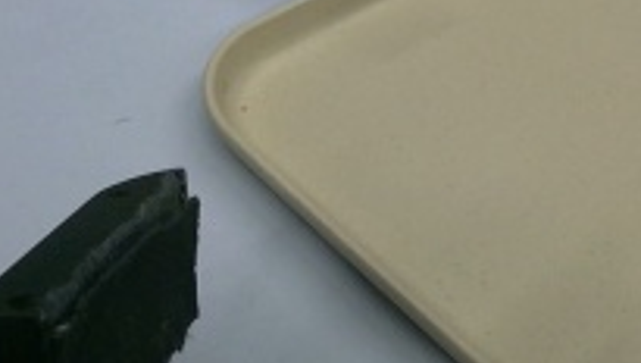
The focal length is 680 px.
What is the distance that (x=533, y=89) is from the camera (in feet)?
0.706

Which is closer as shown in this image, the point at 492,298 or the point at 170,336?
the point at 170,336

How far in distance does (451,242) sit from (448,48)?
0.269 feet

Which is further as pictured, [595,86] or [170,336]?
[595,86]

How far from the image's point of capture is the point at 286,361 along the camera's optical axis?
162mm

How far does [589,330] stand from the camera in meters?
0.159

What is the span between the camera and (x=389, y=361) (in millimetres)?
160

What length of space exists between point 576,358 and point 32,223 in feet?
0.480

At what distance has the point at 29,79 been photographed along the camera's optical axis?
9.13 inches

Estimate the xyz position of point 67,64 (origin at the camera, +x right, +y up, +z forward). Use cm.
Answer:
(-8.3, 3.9, 23.6)

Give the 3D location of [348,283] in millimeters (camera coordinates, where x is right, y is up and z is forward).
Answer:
(8, -26, 173)

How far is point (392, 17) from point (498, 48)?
40 mm

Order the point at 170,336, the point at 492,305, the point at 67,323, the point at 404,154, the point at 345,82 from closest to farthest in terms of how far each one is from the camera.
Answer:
the point at 67,323, the point at 170,336, the point at 492,305, the point at 404,154, the point at 345,82

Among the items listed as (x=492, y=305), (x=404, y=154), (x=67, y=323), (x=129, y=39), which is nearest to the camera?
(x=67, y=323)

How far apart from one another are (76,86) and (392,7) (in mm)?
110

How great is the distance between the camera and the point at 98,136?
0.702 feet

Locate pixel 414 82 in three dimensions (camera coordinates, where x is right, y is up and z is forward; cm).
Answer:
(3.1, 3.2, 21.9)

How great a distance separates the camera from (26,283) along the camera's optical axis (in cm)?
7.0

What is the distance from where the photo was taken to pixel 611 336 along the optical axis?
6.22 inches

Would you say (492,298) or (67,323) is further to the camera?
(492,298)

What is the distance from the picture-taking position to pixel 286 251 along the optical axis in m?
0.181

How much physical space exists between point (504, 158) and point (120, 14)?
0.483ft

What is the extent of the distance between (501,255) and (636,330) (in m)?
0.038
